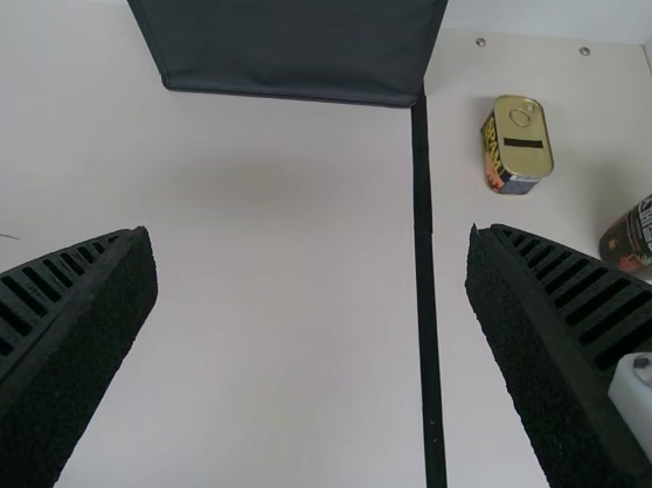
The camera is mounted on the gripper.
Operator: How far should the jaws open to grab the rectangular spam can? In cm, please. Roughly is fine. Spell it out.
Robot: six centimetres
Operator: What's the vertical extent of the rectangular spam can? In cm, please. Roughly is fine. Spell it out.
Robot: five centimetres
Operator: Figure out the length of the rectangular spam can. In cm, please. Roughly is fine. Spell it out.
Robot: eleven centimetres
